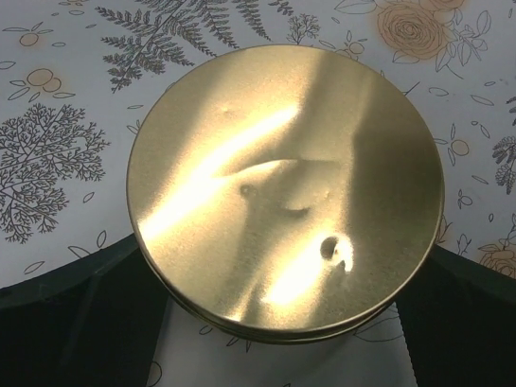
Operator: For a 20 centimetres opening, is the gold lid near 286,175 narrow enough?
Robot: Yep.
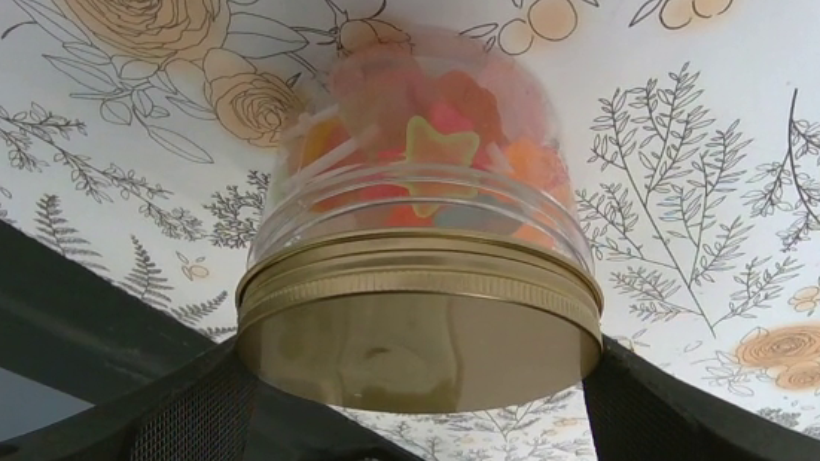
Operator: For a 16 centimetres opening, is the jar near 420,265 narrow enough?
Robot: Yep.
